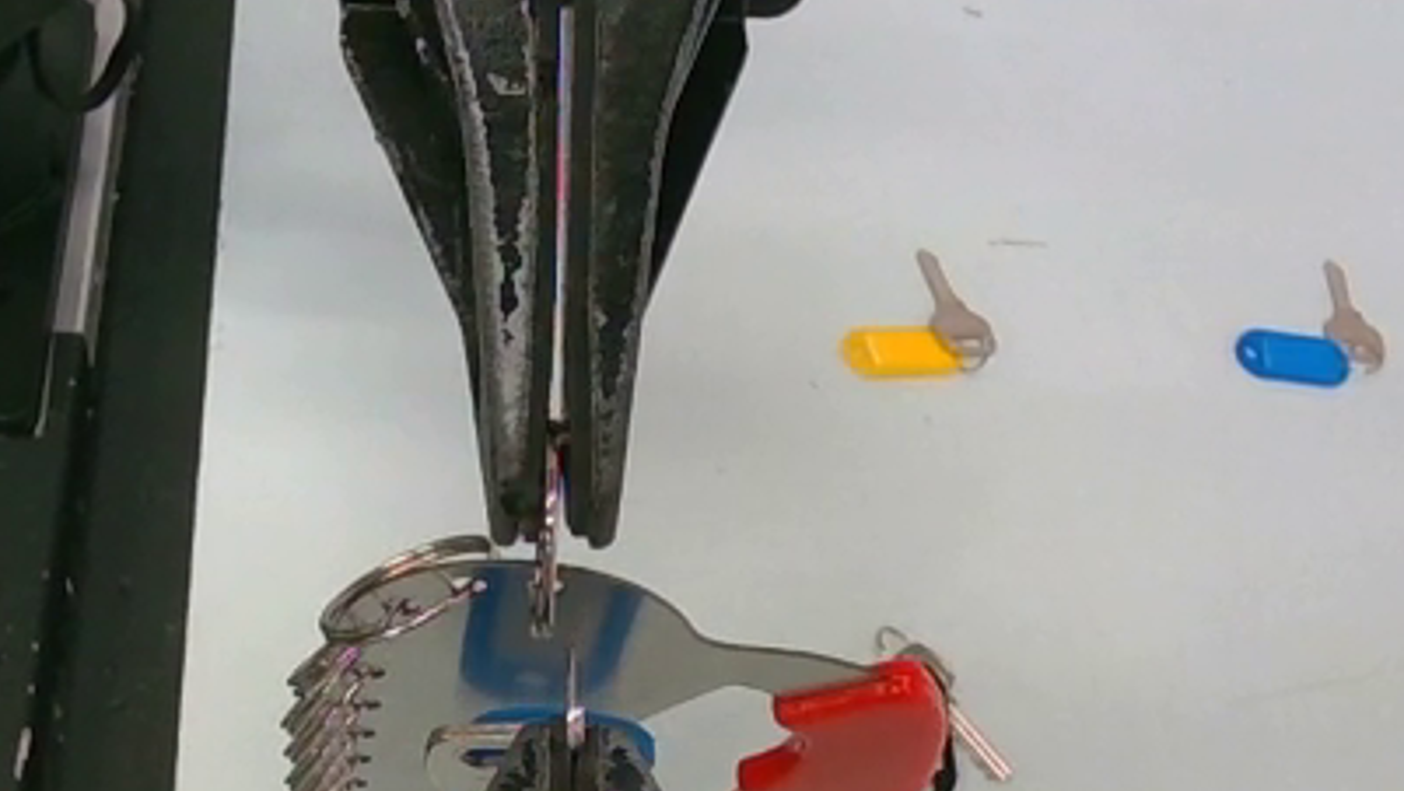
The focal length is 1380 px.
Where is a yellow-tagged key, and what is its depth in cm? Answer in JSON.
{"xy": [887, 355], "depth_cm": 50.9}
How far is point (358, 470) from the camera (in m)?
0.45
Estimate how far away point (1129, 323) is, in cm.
53.8
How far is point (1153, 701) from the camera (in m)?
0.46
